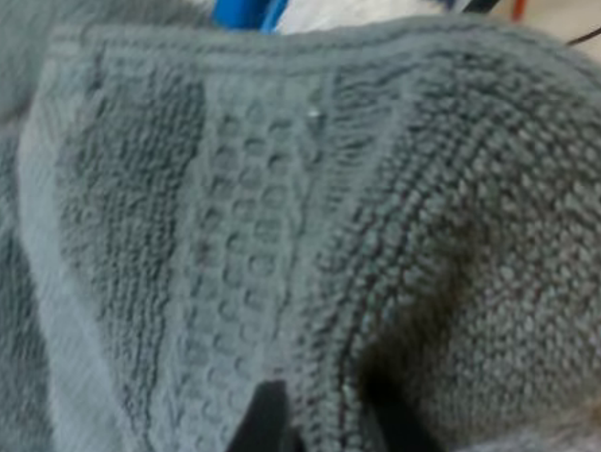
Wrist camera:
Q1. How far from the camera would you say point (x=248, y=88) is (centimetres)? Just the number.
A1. 13.2

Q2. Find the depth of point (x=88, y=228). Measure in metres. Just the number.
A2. 0.152

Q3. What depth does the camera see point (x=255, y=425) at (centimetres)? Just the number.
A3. 9.9

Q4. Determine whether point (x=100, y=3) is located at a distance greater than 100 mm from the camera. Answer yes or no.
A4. Yes

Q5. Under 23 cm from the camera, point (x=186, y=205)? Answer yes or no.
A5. Yes

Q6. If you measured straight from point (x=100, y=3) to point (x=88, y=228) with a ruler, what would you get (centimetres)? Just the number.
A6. 6.0

